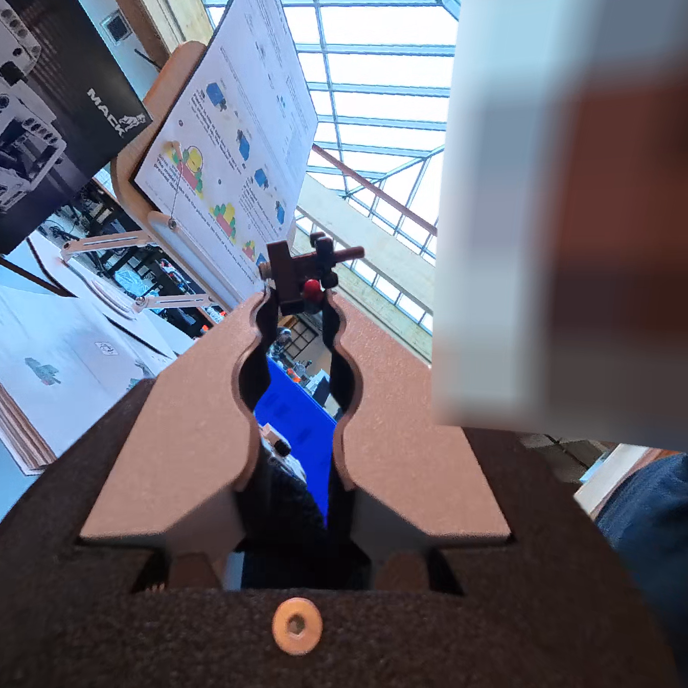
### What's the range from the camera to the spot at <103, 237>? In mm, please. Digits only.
474

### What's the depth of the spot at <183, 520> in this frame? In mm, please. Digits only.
63

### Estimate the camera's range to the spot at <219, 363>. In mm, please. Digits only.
97

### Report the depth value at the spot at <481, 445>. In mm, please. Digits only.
82

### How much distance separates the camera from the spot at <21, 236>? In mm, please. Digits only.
351

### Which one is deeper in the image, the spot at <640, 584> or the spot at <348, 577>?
spot at <640, 584>

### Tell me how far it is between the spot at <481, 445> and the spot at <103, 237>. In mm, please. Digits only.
529

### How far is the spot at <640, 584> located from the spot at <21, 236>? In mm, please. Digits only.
523

